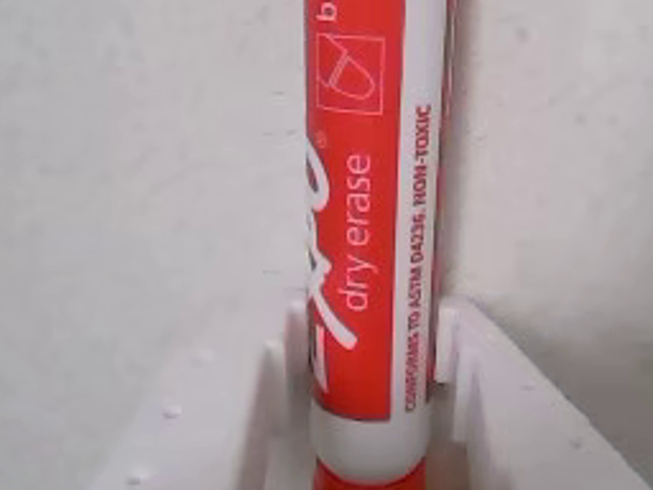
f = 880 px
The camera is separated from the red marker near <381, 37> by 11 cm.
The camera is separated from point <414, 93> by 12 cm.
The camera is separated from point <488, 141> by 14 cm.
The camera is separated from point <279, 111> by 15 cm.
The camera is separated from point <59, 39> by 15 cm.
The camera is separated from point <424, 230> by 13 cm.
